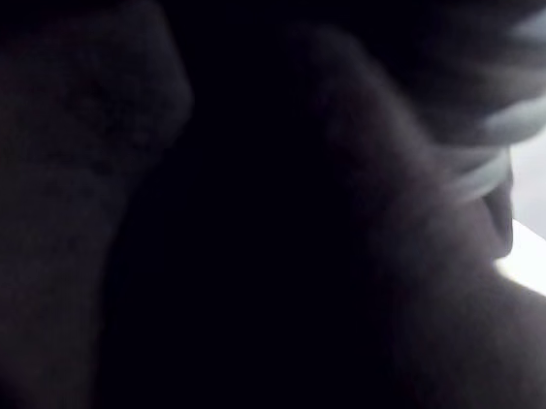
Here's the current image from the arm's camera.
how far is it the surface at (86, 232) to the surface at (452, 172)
Around 7.3 centimeters.
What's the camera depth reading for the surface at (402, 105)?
Around 4.9 centimeters.
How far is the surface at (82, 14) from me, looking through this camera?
Around 5.7 centimeters.
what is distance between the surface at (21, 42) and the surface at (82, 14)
Around 1.2 centimeters.
